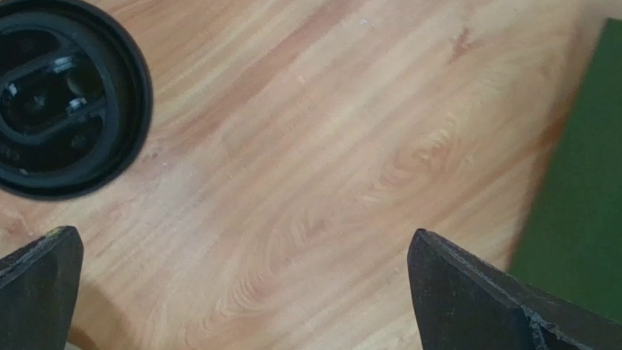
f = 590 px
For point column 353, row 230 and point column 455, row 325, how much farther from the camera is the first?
24.4 cm
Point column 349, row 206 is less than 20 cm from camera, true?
no
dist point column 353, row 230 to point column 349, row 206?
1.6 cm
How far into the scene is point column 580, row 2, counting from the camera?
35.7 cm
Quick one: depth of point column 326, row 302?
36.9 cm
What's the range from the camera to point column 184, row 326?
35.9 cm
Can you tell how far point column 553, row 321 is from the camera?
9.2 cm
